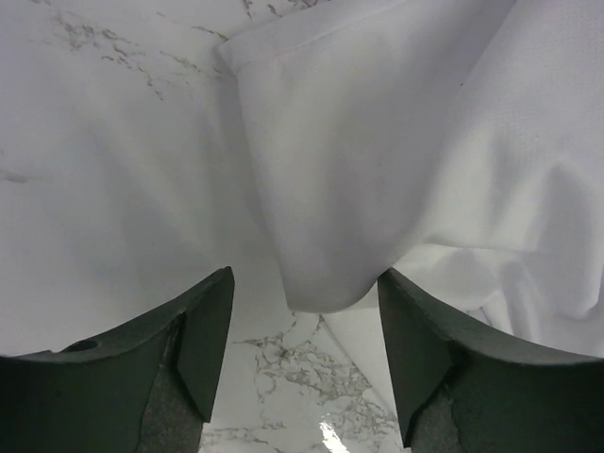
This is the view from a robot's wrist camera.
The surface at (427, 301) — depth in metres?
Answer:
0.104
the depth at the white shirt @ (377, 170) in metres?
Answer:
0.139
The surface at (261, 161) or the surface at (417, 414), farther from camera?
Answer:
surface at (261, 161)
